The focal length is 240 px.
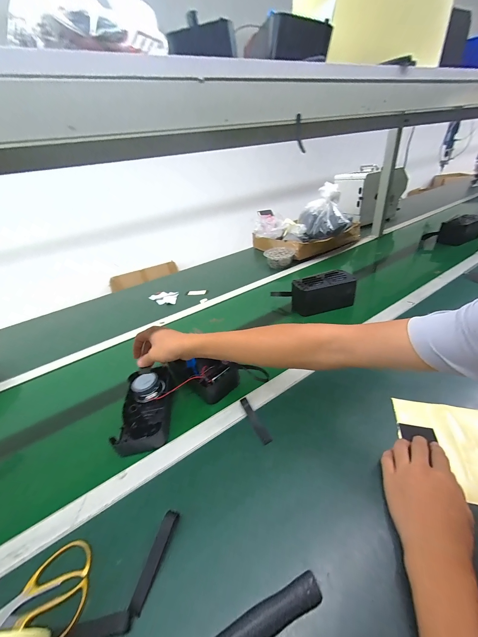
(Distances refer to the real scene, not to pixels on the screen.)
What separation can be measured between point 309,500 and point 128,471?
29.1 cm

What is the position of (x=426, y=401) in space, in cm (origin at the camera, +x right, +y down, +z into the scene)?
(34.0, 15.0, 43.1)

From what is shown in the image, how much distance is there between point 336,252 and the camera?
1.145m

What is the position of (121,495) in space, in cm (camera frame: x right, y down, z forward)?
(-18.3, 27.4, 36.8)

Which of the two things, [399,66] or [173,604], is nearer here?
[173,604]

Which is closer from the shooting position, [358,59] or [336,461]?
[336,461]

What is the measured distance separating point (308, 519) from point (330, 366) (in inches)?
8.13

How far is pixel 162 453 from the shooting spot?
418mm

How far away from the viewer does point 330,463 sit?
1.239 feet

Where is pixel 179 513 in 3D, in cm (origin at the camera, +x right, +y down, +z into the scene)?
(-8.5, 27.9, 34.1)

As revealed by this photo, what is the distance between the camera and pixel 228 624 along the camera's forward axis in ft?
0.802

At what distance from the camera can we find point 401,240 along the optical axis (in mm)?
1719

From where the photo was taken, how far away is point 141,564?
0.303 metres

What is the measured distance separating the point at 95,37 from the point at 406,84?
18.00 inches

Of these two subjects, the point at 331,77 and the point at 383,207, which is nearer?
the point at 331,77

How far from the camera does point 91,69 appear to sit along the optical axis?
206 millimetres

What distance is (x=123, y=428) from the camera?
1.459 ft

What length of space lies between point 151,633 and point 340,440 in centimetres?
33.2

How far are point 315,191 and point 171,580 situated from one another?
2.818 m

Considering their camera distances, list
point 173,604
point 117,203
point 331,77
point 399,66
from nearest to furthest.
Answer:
point 173,604 → point 331,77 → point 399,66 → point 117,203

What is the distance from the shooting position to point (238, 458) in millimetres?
392

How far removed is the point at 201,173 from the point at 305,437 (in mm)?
1986

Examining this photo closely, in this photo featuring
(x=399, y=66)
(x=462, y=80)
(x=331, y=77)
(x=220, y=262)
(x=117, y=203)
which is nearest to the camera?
(x=331, y=77)
